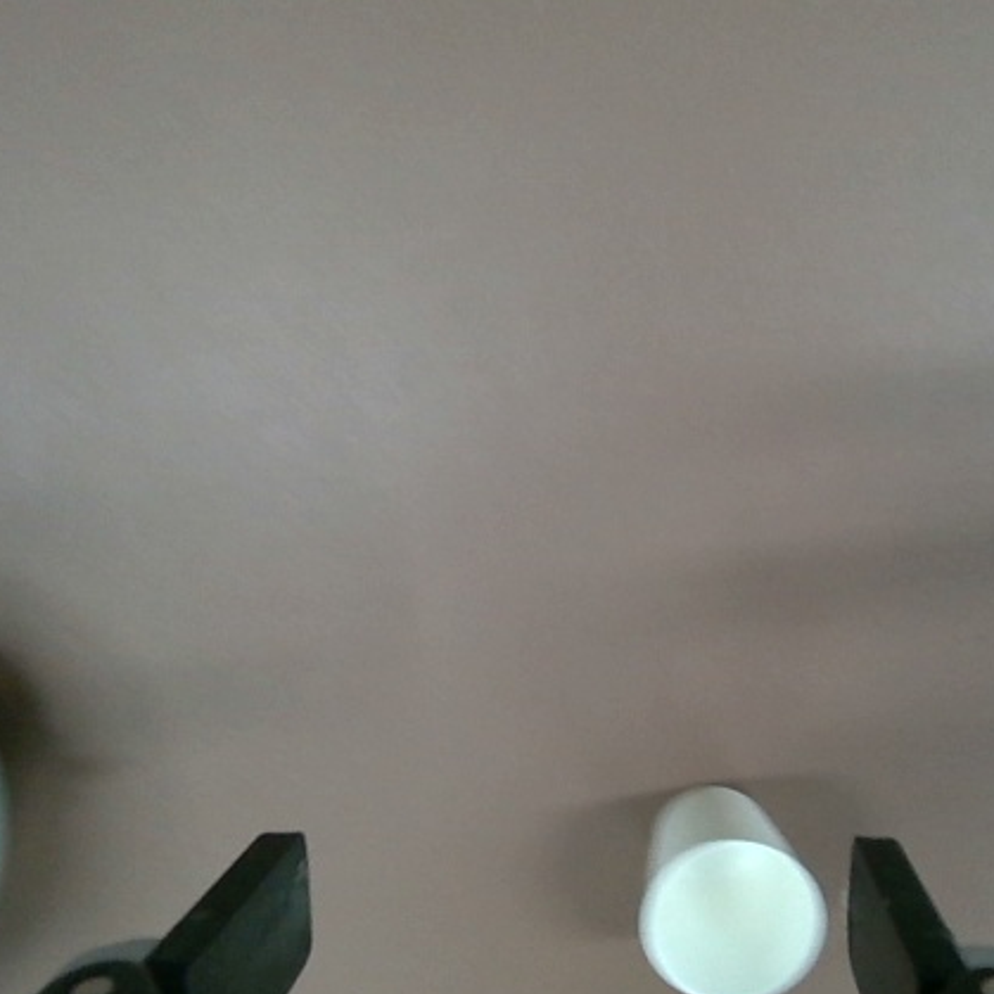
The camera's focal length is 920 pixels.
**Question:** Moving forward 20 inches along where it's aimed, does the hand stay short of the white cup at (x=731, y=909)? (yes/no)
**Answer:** No.

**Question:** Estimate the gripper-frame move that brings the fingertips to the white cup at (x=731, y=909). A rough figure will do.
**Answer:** 2 inches to the right, then 5 inches down, then 9 inches forward.

